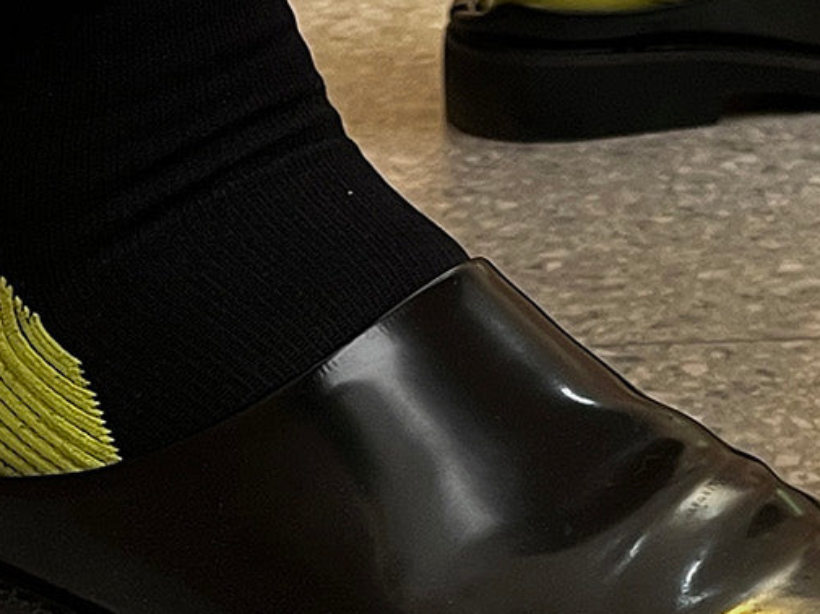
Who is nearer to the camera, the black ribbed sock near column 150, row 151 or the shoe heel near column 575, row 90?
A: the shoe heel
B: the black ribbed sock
B
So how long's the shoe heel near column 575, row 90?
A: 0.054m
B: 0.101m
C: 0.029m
B
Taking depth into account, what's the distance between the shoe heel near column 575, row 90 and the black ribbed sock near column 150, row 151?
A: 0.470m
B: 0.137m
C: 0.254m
A
